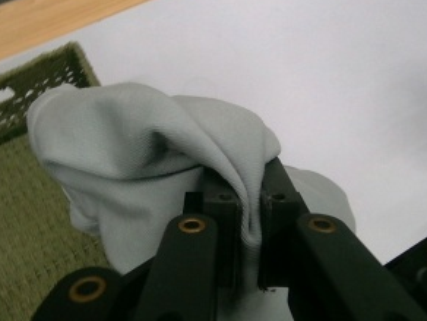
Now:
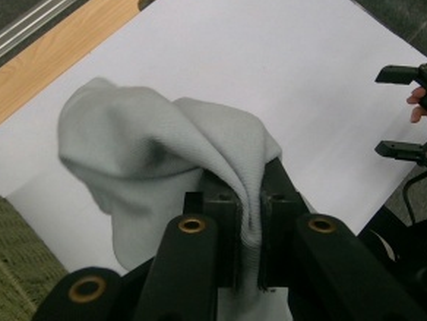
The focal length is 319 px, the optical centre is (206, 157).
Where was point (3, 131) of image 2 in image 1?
[115, 23]
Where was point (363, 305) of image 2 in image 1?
on the gripper
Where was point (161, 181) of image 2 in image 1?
moved
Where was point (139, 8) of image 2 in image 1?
out of view
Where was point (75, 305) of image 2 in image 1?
on the gripper
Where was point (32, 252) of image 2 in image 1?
hidden
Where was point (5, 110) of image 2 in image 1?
[119, 4]
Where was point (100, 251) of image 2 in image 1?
hidden
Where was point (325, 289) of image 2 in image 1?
on the gripper
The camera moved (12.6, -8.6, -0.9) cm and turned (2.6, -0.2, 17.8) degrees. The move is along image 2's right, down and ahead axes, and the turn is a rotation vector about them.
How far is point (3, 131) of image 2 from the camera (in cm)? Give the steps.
Same point in image 1: (115, 23)
Lens distortion: small
Without the rotation = (115, 23) rotated by (-2.6, 0.2, -17.8) degrees = (84, 73)
Disparity in x = 84 - 3 = 81 px
Pixels from centre = 84 - 206 = -122 px
Depth = (focal length × move right - pixels from centre × move ahead) / disparity = (319 × 12.6 - (-122) × (-0.9)) / 81 = (4019.4 - 109.8) / 81 = 3909.6 / 81 = 48.3 cm
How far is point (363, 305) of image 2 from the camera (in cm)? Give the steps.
Same point in image 1: it moves with the camera, so can't triangulate
Estimated depth ≈ 4.9 cm
